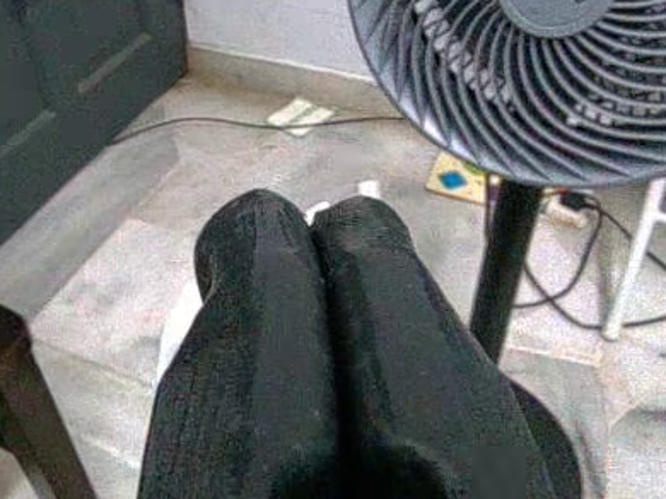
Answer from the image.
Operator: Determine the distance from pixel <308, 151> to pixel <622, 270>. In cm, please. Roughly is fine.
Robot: 58 centimetres
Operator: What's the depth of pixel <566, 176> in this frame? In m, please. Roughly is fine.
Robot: 0.44 metres
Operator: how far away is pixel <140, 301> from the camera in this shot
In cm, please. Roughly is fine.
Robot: 108 centimetres
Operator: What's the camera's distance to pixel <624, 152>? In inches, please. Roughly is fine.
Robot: 16 inches
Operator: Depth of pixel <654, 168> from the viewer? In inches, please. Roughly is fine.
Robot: 16 inches
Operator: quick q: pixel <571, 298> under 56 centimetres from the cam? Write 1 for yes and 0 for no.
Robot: 0
